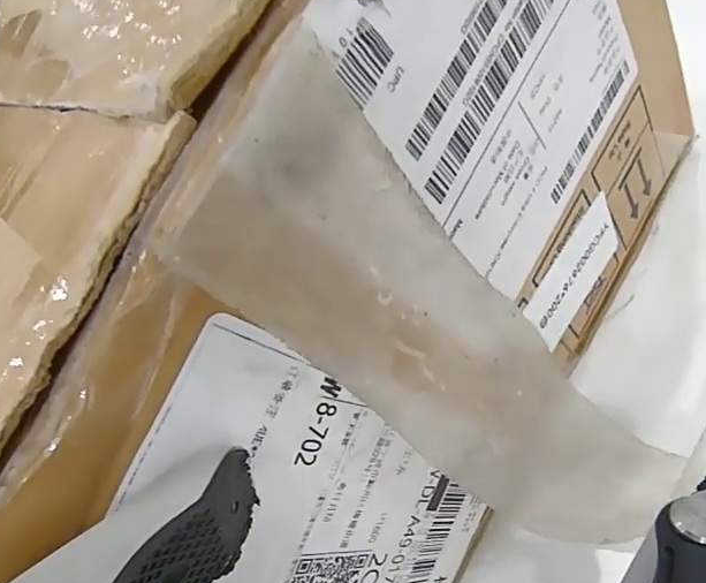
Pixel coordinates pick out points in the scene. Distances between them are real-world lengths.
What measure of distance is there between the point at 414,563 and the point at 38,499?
0.112m

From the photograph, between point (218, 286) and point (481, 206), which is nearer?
point (218, 286)

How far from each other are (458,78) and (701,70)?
6.11 inches

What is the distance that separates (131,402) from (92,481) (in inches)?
0.63

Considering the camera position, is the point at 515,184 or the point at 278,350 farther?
the point at 515,184

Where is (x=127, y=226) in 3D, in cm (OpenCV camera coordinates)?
(-3.9, -1.1, 10.3)

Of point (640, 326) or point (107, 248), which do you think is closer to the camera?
point (107, 248)

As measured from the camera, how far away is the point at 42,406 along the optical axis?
0.332 ft

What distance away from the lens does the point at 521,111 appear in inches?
5.50

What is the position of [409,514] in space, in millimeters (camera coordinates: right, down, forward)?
(14, 67, 159)

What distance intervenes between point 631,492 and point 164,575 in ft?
0.468

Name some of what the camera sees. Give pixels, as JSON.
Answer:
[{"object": "loose tape strip", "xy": [378, 285]}]

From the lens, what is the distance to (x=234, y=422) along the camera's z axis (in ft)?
0.382

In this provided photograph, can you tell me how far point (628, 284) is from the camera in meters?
0.198

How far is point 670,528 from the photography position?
0.236 feet

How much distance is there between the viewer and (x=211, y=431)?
114 mm

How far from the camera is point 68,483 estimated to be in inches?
3.98

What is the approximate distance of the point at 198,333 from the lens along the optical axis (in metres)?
0.107
